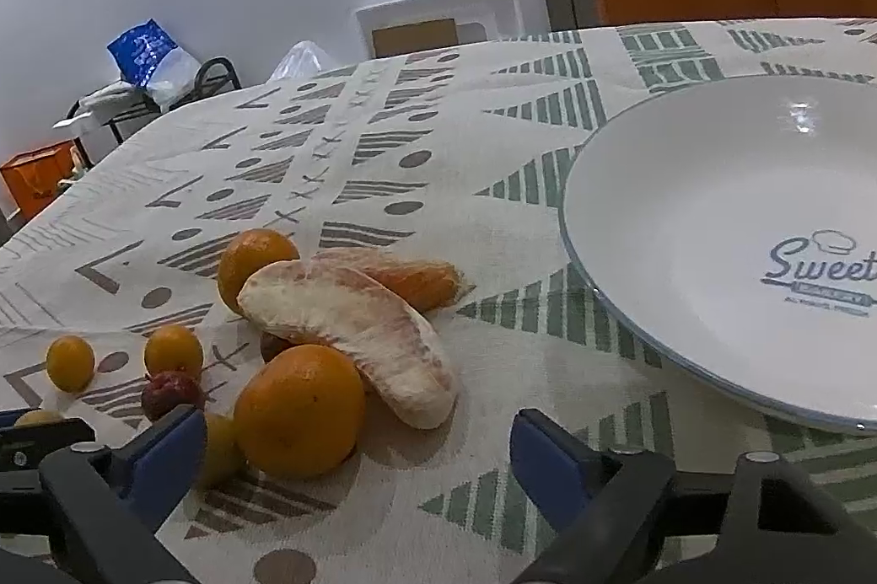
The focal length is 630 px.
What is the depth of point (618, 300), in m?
0.168
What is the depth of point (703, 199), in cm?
23.4
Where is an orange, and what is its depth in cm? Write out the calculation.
Location: (298, 415)
Edges: (299, 345), (299, 478)
Size in the image = 478 - 345 = 133 px
Real size ≈ 4.1 cm
Distance = focal length * real size / size in the image = 630 * 4.1 / 133 = 19.4 cm
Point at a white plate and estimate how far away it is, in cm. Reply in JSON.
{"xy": [869, 206], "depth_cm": 19.9}
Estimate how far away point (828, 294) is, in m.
0.177
